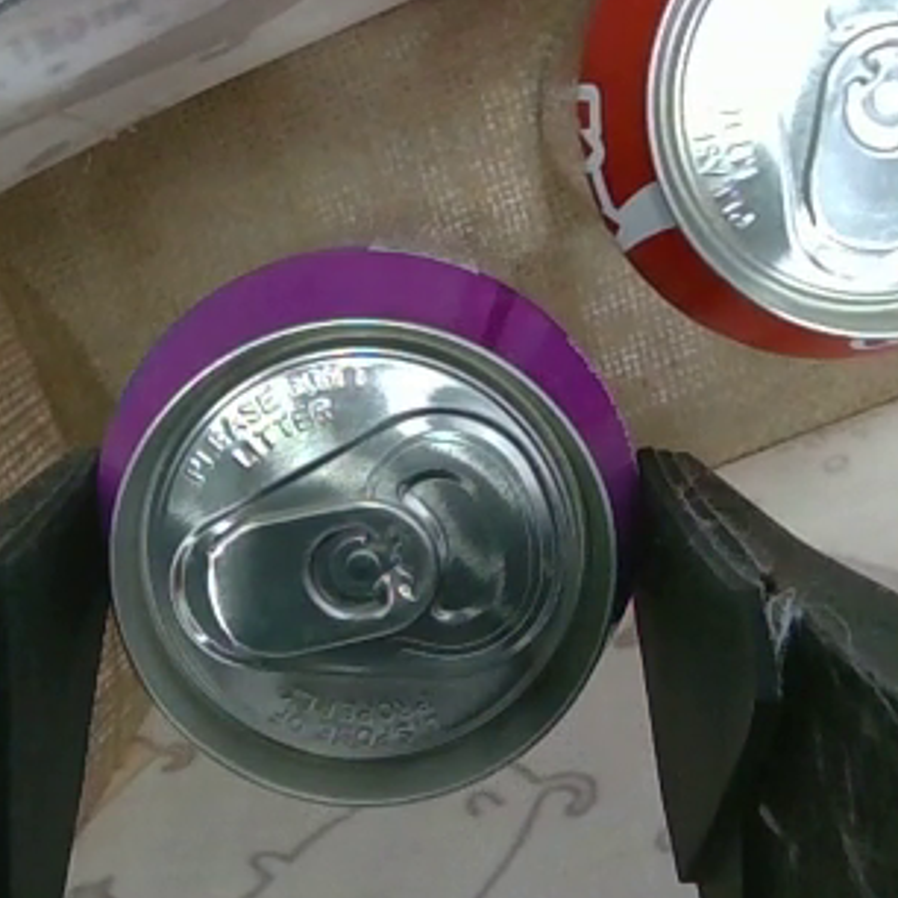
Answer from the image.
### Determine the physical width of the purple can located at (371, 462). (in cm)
About 5.5 centimetres.

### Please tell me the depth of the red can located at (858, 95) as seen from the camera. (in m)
The red can located at (858, 95) sits about 0.127 metres away.

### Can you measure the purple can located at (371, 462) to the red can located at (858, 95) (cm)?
It comes to 6.7 centimetres.

